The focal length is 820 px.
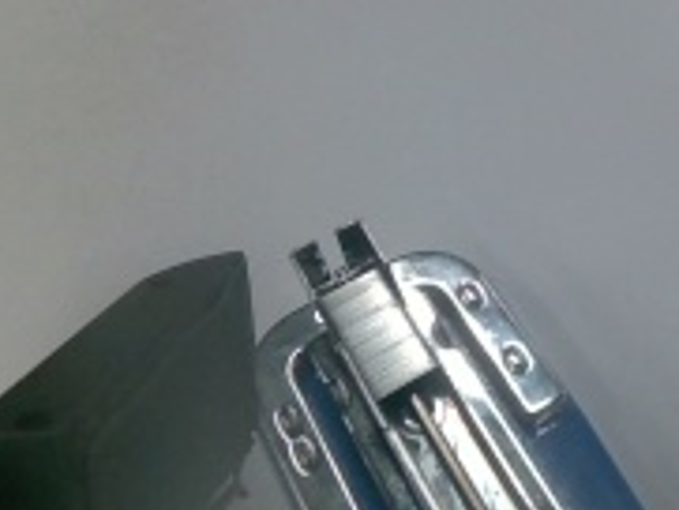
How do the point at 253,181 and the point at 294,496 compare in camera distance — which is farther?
the point at 253,181

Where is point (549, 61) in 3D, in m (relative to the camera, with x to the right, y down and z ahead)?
(0.058, -0.054, 0.220)

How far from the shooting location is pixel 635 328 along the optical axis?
17.2 cm

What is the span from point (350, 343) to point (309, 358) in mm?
20

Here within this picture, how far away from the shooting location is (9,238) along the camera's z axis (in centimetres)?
22.7

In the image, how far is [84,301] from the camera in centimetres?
21.0

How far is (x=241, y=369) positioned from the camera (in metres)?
0.09

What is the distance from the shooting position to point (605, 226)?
188mm

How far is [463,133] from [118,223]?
9.0 centimetres

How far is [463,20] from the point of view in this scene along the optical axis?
9.32 inches

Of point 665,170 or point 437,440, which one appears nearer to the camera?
point 437,440

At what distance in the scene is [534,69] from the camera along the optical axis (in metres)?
0.22

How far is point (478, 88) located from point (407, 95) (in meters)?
0.02

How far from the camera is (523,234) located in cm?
19.2

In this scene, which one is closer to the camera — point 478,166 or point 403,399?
point 403,399

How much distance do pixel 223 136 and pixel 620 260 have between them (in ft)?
0.37

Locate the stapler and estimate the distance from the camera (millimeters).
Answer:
[459, 481], 134 millimeters

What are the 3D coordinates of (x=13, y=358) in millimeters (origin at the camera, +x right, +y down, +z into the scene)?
(-72, 23, 205)
